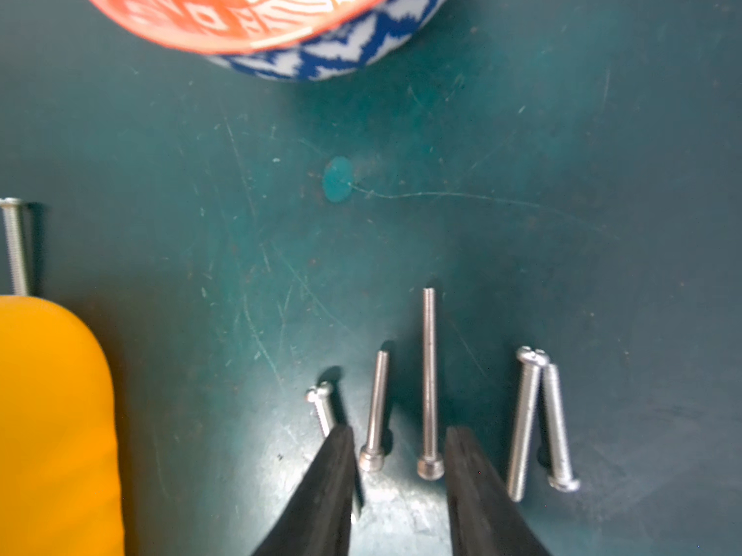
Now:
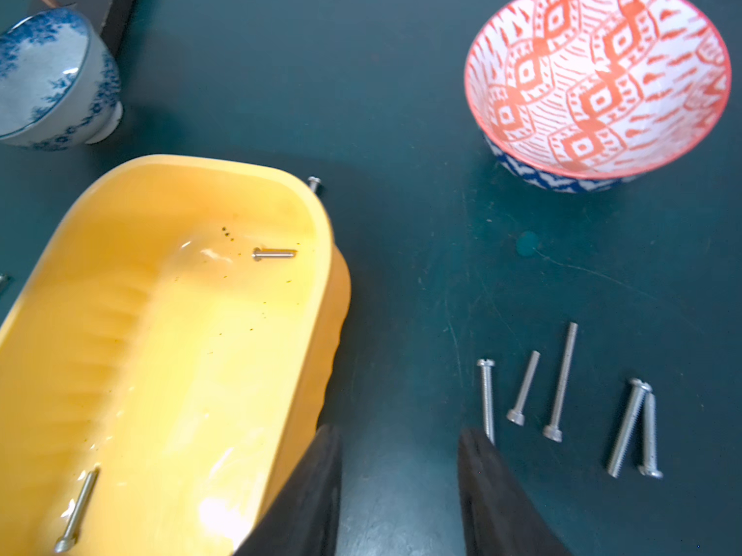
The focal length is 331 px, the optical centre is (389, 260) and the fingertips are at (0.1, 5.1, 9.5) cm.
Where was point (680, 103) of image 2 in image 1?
out of view
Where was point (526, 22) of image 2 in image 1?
out of view
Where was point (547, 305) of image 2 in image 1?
[387, 270]
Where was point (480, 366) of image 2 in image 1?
[312, 400]
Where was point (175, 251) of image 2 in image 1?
out of view
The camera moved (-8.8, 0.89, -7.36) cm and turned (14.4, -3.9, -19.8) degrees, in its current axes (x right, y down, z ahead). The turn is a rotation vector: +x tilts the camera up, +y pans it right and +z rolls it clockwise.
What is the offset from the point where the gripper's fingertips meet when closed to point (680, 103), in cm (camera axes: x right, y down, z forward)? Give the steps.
Match in image 1: out of view, so can't triangulate
Estimated depth ~ 16.6 cm
Right of the camera ~ 14.6 cm
Down from the camera ~ -7.4 cm
Offset = (right, down, depth) - fingertips = (14.6, -7.4, 16.6) - (0.1, 5.1, 9.5) = (14.5, -12.5, 7.1) cm
Would the fingertips close on that exact spot? no
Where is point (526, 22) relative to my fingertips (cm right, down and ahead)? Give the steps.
Match in image 1: out of view, so can't triangulate
Estimated depth ~ 19.3 cm
Right of the camera ~ 8.0 cm
Down from the camera ~ -13.0 cm
Offset = (right, down, depth) - fingertips = (8.0, -13.0, 19.3) - (0.1, 5.1, 9.5) = (7.9, -18.1, 9.8) cm
Would the fingertips close on that exact spot? no
